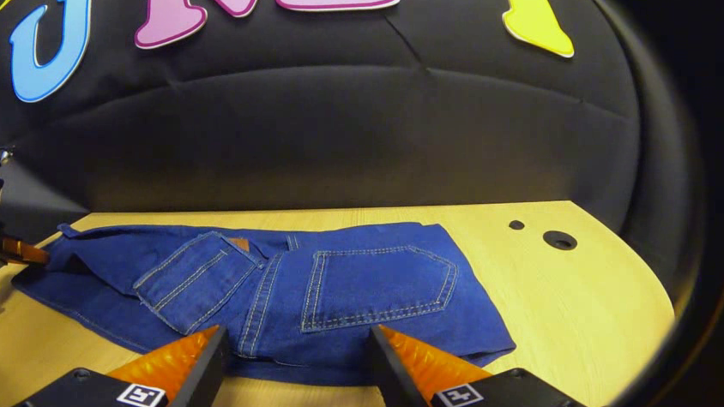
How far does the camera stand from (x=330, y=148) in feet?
1.224

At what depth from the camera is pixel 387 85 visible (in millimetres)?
322

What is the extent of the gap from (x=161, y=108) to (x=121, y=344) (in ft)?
1.215

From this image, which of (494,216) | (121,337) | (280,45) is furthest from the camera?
(494,216)

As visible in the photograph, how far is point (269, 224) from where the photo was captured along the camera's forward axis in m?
0.398

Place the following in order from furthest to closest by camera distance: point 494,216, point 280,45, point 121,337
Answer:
point 494,216
point 280,45
point 121,337

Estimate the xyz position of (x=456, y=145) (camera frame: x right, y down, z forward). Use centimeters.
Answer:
(14.0, -9.3, 37.3)

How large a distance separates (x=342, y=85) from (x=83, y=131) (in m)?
0.486

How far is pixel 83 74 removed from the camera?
0.746 ft

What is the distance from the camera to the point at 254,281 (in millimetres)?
210

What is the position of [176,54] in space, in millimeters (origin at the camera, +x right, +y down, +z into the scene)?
(-237, -246, 262)

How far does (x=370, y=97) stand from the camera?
331mm

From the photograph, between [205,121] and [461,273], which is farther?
[205,121]

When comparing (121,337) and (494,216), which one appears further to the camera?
(494,216)

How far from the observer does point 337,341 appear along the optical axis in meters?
0.163

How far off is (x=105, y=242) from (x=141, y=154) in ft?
0.628

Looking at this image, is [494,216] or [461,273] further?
[494,216]

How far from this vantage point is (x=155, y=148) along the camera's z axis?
34.6 centimetres

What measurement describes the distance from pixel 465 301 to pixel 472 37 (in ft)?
1.146

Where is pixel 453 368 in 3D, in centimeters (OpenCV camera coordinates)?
(4.5, 7.7, 9.4)

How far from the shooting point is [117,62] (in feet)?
0.789

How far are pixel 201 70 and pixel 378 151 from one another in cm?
28.0

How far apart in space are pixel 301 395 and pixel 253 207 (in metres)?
0.363
